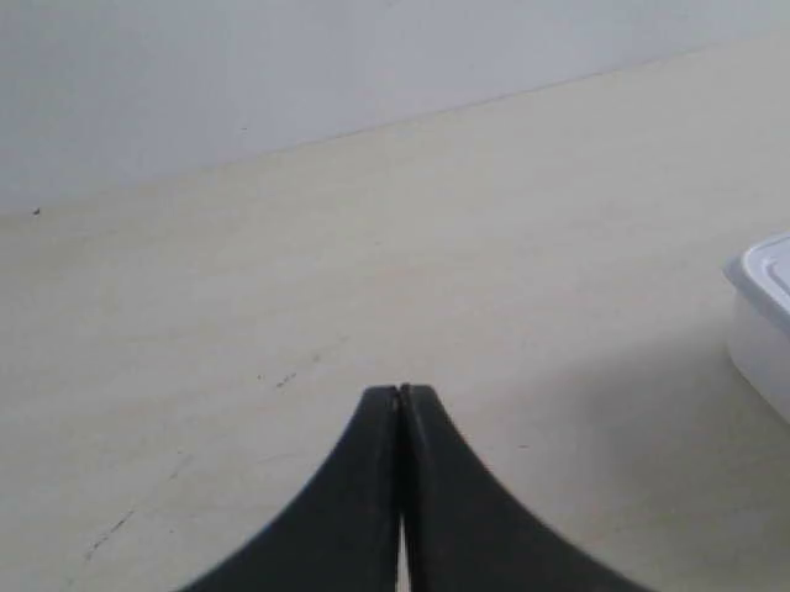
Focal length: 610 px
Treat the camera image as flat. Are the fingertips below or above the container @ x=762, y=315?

below

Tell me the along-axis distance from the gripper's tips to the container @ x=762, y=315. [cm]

16.0

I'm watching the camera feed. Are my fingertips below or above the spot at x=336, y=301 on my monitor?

below

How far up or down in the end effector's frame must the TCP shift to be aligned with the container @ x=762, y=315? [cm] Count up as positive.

-4.9

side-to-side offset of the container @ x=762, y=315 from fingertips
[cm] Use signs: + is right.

17.1

